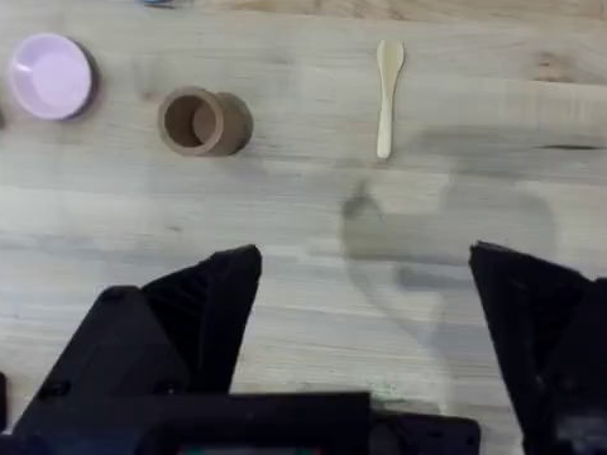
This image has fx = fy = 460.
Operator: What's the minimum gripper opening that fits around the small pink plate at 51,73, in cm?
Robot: 7.9 centimeters
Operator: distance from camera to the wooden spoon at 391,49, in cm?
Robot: 42.6 centimeters
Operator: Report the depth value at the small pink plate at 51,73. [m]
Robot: 0.441 meters
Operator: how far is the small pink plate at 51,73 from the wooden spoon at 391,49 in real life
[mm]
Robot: 325 millimeters
